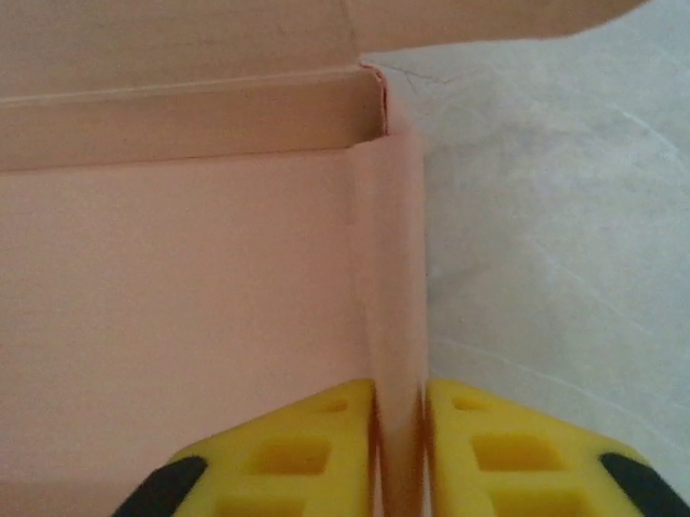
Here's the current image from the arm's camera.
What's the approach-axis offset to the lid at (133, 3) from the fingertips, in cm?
5.0cm

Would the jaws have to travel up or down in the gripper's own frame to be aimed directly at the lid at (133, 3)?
Up

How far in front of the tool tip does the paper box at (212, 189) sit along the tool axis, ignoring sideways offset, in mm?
39mm

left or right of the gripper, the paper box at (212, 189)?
Left

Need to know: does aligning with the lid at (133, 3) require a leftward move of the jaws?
Yes

